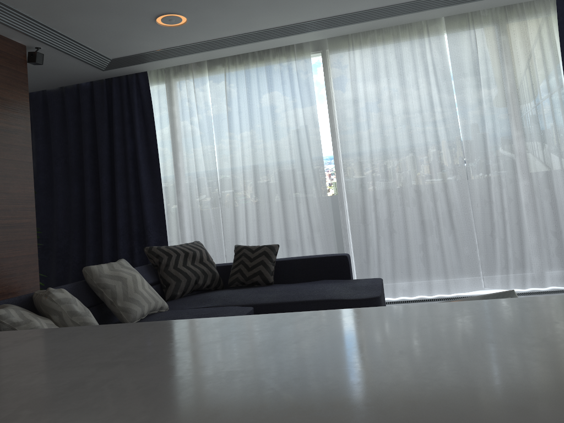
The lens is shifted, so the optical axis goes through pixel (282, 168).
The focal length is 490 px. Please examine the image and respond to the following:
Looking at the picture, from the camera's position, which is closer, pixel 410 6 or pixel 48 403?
pixel 48 403

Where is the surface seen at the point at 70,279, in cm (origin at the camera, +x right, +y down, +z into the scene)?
(-226, 119, 520)

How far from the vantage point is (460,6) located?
433cm

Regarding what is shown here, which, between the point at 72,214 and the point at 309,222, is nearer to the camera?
the point at 309,222

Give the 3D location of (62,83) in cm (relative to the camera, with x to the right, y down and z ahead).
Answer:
(-239, -91, 529)

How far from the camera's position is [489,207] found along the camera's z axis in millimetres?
4337

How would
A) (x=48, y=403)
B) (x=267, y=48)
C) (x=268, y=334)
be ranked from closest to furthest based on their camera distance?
(x=48, y=403) → (x=268, y=334) → (x=267, y=48)

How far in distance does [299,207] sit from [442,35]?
213 cm

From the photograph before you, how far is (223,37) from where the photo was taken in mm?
4459

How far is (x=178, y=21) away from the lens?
4.00 metres

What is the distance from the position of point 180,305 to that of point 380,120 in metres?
2.46

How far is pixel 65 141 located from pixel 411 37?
383 centimetres

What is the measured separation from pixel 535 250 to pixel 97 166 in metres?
4.42

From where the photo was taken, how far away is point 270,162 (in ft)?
16.2

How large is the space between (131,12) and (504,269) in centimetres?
381

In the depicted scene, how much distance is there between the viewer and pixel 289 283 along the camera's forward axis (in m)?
4.12

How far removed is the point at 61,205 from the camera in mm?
5295

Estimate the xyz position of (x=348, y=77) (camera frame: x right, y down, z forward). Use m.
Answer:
(0.66, -0.89, 4.78)

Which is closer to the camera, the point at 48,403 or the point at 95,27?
the point at 48,403

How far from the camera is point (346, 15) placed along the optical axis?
167 inches

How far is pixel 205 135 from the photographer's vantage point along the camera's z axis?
5102 millimetres

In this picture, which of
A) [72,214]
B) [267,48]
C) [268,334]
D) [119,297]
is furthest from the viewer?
[72,214]

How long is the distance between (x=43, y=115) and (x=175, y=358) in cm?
571
